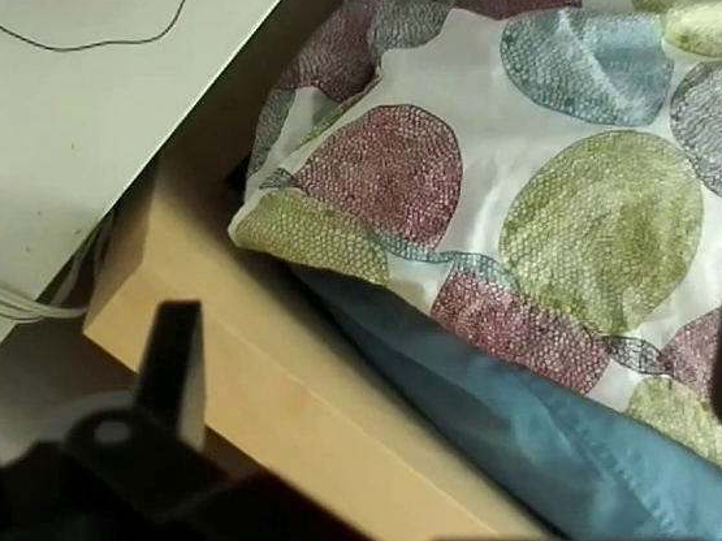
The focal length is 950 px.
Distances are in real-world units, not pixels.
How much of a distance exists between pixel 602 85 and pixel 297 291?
0.860ft

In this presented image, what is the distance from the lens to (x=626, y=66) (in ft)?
2.172

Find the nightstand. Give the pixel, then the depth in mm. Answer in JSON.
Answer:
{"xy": [33, 133], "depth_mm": 532}

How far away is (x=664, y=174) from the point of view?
625 mm

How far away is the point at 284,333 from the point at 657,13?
361 mm

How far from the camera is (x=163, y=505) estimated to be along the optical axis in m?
0.098

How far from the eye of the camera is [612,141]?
0.620m

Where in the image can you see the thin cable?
(86, 47)

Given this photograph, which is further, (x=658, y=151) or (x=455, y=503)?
(x=658, y=151)

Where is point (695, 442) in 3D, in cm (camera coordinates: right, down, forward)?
(21.1, 10.8, 63.3)

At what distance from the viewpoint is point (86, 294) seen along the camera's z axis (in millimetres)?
645

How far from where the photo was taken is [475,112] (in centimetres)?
61.9

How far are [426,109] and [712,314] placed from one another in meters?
0.226

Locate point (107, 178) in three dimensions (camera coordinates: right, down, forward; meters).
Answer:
(-0.149, -0.054, 0.548)

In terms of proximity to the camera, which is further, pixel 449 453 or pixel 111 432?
pixel 449 453

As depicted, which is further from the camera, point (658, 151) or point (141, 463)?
point (658, 151)

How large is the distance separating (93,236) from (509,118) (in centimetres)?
27.5

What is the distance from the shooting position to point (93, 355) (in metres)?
0.726

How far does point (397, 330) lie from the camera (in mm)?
642
